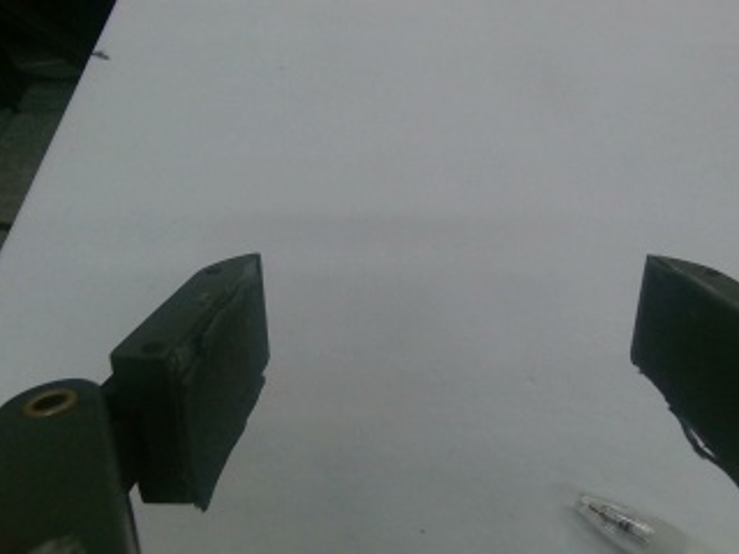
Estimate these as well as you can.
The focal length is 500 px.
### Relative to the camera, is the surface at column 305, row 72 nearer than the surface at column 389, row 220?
Nope.

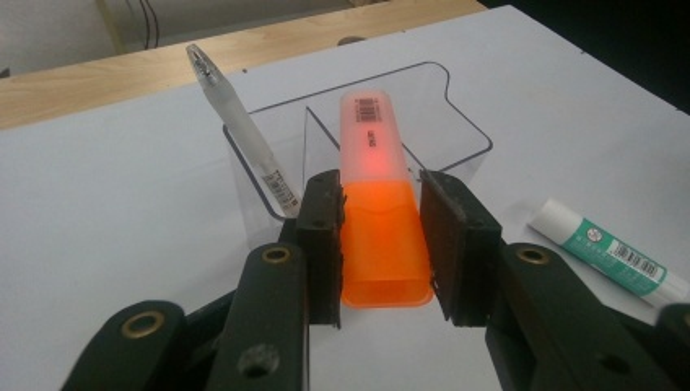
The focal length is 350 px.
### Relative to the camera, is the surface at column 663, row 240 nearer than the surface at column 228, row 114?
Nope.

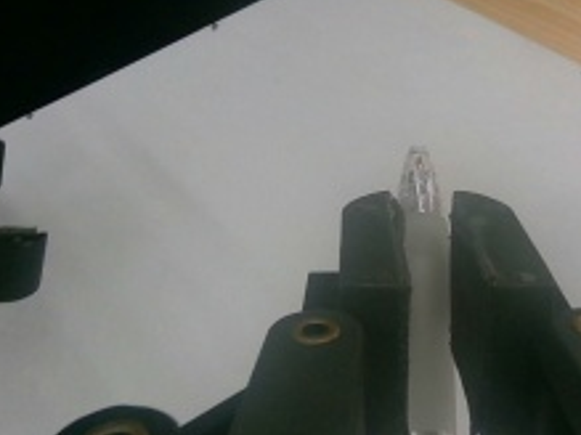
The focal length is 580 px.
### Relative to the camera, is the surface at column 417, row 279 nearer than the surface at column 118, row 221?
Yep.

